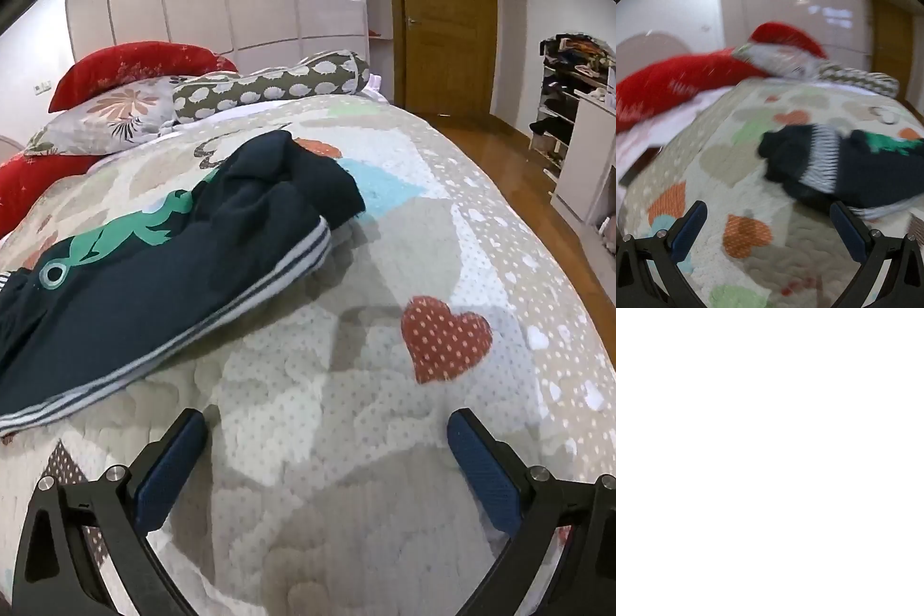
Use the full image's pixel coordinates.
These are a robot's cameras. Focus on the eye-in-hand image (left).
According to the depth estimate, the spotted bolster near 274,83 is 446 mm from the camera.
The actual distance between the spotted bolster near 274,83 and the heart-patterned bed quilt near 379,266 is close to 528 mm.
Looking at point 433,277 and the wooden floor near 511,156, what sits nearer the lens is point 433,277.
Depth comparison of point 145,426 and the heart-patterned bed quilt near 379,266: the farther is the heart-patterned bed quilt near 379,266.
